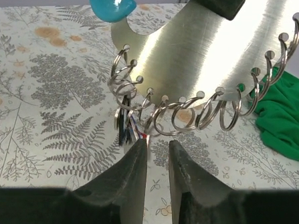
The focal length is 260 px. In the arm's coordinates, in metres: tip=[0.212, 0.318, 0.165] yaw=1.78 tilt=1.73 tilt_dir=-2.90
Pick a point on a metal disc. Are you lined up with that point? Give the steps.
Metal disc: pixel (223, 38)
Spot straight below the gripper: (156, 146)
Gap right in the image ≈ 0.017 m
Gap up in the image ≈ 0.014 m
Image right, in the arm's axes = (cos(yaw), sin(yaw)) = (cos(1.78), sin(1.78)) = (-0.208, 0.978)
Image up, in the arm's axes = (-sin(yaw), cos(yaw)) = (-0.978, -0.208)
Move = gap right * image right + gap up * image up = 0.017 * (-0.208, 0.978) + 0.014 * (-0.978, -0.208) = (-0.017, 0.014) m
Target = tip + move = (0.212, 0.318) + (-0.017, 0.014) = (0.195, 0.332) m
Length of the move = sqrt((-0.017)^2 + 0.014^2) = 0.022 m
Lined up (within 0.02 m)? 0.022 >= 0.02, so no
